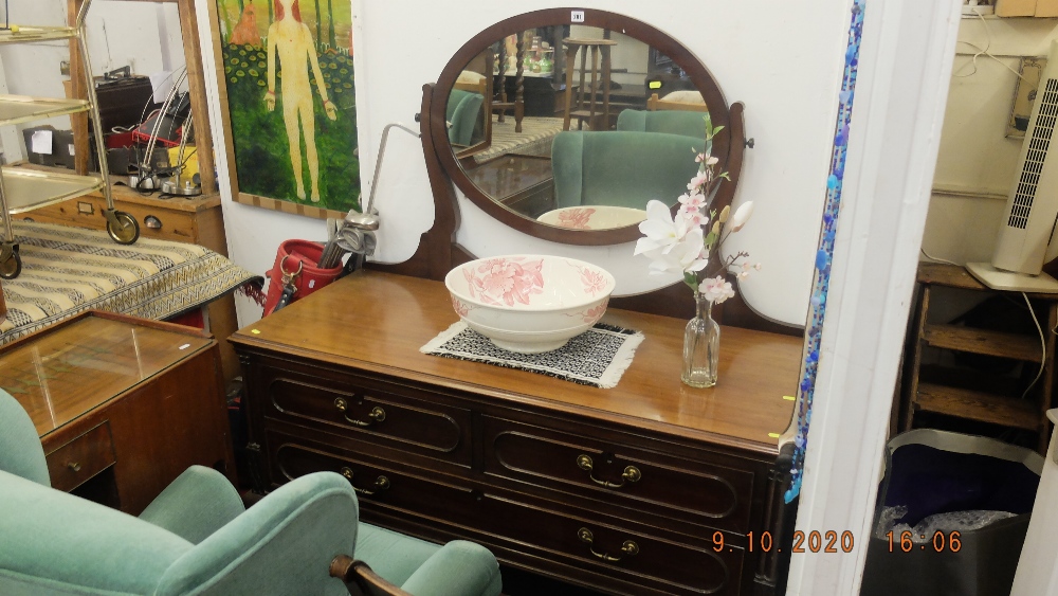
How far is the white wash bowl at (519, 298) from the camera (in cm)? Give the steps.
Edges: (445, 286), (615, 286)
Actual size ≈ 39.3 cm
Apparent size = 615 − 445 = 170 px
Focal length ≈ 790 px
Depth = focal length × actual size ÷ apparent size = 790 × 39.3 ÷ 170 = 182.6 cm
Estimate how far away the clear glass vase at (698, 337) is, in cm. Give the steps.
Edges: (704, 297), (698, 388)
Actual size ≈ 17.7 cm
Apparent size = √((704 − 698)² + (388 − 297)²) = 91 px
Depth = focal length × actual size ÷ apparent size = 790 × 17.7 ÷ 91 = 153.7 cm
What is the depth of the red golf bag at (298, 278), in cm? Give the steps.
Edges: (264, 305), (343, 264)
Actual size ≈ 24.2 cm
Apparent size = √((343 − 264)² + (305 − 264)²) = 89 px
Depth = focal length × actual size ÷ apparent size = 790 × 24.2 ÷ 89 = 214.8 cm
